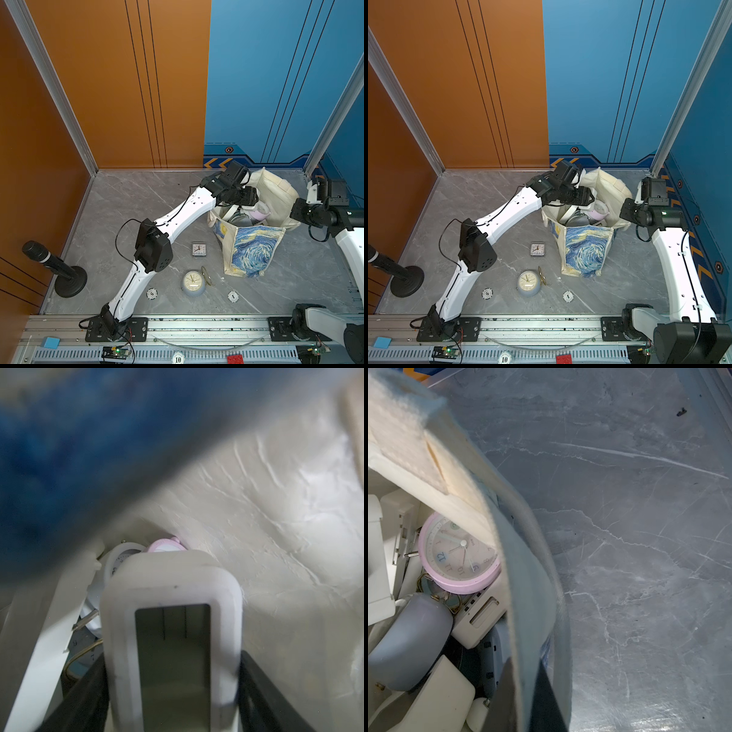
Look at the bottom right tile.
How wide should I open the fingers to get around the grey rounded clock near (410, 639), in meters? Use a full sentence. The width of the grey rounded clock near (410, 639) is 0.053 m.
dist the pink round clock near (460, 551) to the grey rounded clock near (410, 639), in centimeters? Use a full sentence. The grey rounded clock near (410, 639) lies at a distance from the pink round clock near (460, 551) of about 9.1 cm.
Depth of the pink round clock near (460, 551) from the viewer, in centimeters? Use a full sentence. The pink round clock near (460, 551) appears at a camera distance of 25.3 cm.
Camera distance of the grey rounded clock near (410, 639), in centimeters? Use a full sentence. The estimated depth of the grey rounded clock near (410, 639) from the camera is 22.8 cm.
